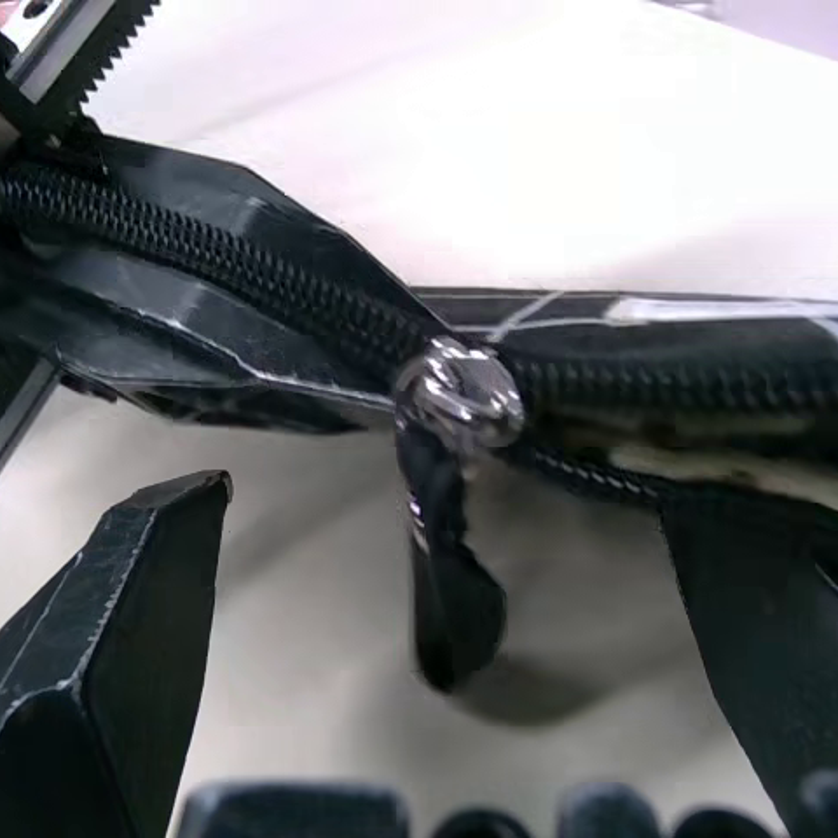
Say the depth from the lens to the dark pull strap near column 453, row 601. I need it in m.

Approximately 0.089 meters.

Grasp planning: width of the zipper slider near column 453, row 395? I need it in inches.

The zipper slider near column 453, row 395: about 0.5 inches.

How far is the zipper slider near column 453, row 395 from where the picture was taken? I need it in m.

Roughly 0.068 meters from the viewpoint.

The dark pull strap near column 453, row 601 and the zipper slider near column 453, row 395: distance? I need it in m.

About 0.034 meters, straight-line.

